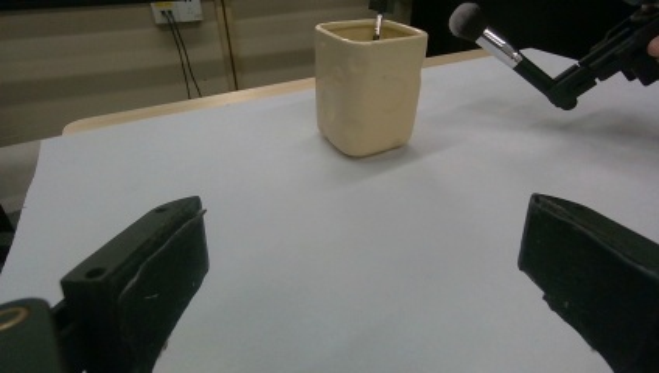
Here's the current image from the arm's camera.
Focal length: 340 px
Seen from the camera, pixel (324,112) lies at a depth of 0.332m.
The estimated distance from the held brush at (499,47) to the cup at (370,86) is 0.176m.
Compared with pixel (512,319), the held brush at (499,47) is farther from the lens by 0.165m.
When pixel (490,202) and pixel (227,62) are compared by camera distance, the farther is pixel (227,62).
